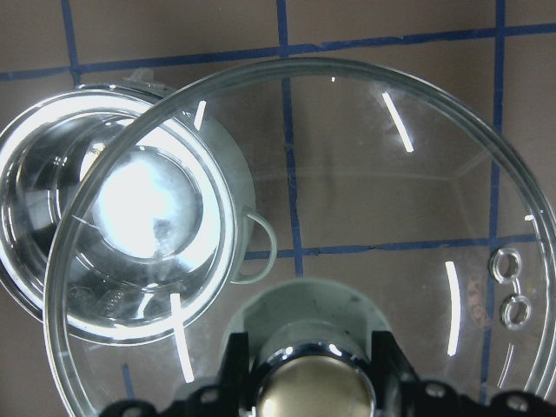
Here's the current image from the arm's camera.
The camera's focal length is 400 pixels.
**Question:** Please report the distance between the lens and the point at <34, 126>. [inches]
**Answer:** Somewhere near 13.8in.

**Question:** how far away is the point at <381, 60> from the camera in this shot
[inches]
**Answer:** Around 17.5in.

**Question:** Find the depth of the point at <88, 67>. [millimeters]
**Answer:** Roughly 457mm from the viewpoint.

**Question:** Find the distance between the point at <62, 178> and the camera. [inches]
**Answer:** About 17.0in.

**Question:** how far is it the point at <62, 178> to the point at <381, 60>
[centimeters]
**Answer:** Best guess: 37.2cm.

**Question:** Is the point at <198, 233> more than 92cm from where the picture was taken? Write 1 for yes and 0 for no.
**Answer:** 0

